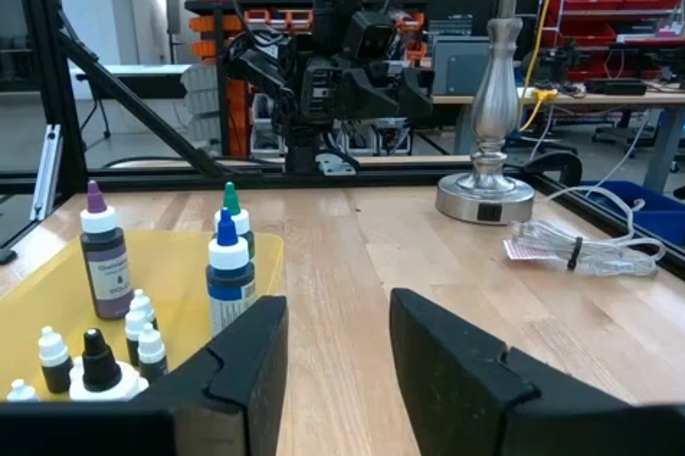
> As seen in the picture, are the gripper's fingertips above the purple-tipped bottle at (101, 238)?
No.
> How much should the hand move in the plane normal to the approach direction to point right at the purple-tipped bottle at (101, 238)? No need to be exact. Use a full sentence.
The sideways and vertical offset from the gripper's axis to the purple-tipped bottle at (101, 238) is 17 cm to the left and 8 cm down.
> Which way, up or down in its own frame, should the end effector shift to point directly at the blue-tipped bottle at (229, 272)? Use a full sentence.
In the end effector's frame, the vertical direction toward the blue-tipped bottle at (229, 272) is down.
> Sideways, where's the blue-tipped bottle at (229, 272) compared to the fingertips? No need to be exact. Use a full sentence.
The lateral shift required before the jaws line up with the blue-tipped bottle at (229, 272) is 5 cm to the left.
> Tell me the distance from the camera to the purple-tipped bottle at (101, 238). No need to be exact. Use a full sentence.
Relative to the camera, the purple-tipped bottle at (101, 238) sits at a depth of 37 cm.
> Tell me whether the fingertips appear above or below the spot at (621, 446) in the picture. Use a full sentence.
In the picture, the fingertips are above the spot at (621, 446).
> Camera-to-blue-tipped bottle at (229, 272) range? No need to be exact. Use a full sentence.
The blue-tipped bottle at (229, 272) lies at roughly 28 cm from the camera.
